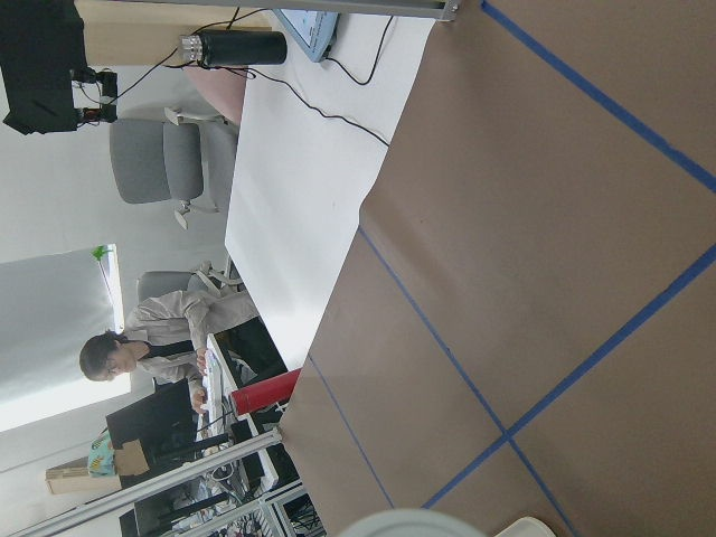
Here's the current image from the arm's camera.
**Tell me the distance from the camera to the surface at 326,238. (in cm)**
Roughly 119.4cm

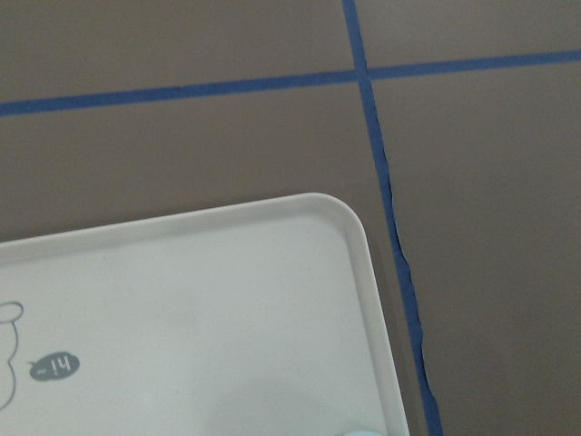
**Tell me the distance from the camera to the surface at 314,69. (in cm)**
Roughly 31.1cm

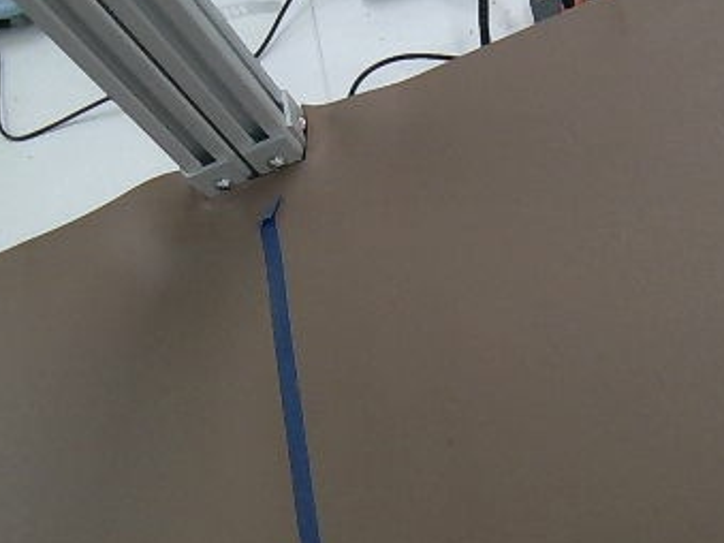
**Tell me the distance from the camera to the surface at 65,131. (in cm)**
Roughly 83.3cm

